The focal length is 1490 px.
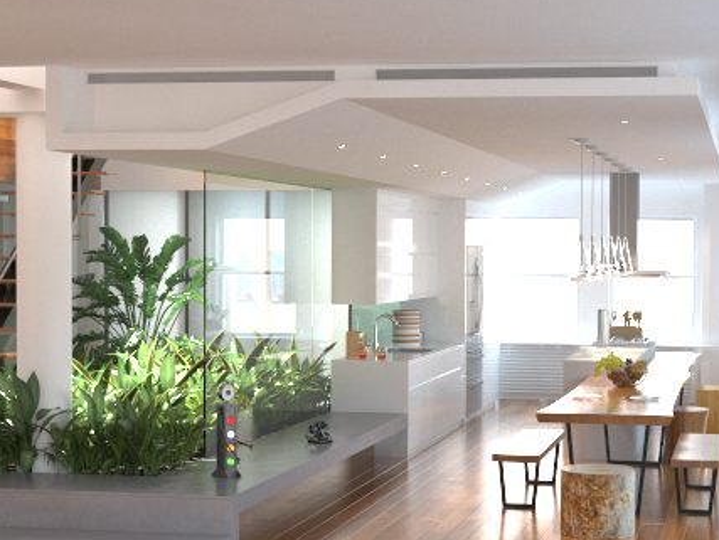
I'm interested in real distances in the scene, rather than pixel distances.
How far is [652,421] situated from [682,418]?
2689 millimetres

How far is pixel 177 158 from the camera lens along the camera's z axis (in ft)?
28.8

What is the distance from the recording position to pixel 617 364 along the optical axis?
11.3 meters

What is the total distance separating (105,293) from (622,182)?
5112 mm

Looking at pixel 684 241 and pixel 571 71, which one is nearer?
pixel 571 71

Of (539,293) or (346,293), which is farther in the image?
(539,293)

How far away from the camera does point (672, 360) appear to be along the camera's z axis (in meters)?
14.1

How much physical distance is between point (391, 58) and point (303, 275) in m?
4.72

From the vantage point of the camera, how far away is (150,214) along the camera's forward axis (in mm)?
13864

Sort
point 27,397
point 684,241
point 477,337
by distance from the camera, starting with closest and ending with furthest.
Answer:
point 27,397
point 477,337
point 684,241

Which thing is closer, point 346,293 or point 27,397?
point 27,397

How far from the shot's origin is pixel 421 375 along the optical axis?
13.1 m

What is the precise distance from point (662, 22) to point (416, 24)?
1.03 m

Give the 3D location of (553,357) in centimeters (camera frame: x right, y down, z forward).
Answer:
(227, 103, 1737)

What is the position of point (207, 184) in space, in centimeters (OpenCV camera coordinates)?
(-98, -56, 996)

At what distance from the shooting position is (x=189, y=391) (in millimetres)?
10372

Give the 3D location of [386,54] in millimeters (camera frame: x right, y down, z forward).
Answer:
(136, -1052, 7342)

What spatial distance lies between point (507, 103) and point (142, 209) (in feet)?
21.9

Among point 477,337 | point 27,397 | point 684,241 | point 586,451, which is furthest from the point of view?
point 684,241

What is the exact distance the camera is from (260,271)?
1098cm

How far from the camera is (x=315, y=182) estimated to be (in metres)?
11.7

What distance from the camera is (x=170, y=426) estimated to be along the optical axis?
9665 mm

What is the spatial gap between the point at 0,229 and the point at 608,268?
4.89m
